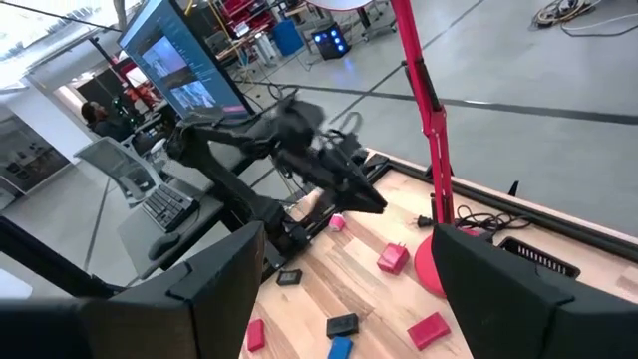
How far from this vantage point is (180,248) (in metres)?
1.080

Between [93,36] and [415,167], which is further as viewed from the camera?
[93,36]

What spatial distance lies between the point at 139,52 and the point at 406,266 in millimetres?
1259

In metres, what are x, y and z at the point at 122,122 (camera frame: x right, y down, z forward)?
(-2.308, -0.689, 3.741)

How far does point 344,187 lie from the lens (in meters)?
0.526

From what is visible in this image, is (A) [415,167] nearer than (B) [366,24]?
Yes

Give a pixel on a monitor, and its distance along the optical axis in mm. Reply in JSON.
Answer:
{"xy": [184, 70], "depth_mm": 1089}

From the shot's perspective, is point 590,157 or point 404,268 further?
point 590,157

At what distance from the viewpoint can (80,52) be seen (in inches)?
183.00

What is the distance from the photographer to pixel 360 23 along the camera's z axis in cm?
561.6

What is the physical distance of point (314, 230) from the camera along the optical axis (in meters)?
0.882

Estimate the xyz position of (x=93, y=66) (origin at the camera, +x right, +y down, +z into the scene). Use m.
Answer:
(-3.375, -1.710, 4.762)

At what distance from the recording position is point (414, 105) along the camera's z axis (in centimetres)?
300.4

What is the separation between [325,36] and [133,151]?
347.5 cm

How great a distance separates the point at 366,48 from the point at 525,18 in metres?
2.287

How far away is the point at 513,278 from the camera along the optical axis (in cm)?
6.7

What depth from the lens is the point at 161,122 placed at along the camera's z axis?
3462 mm

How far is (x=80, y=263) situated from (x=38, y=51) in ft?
10.270
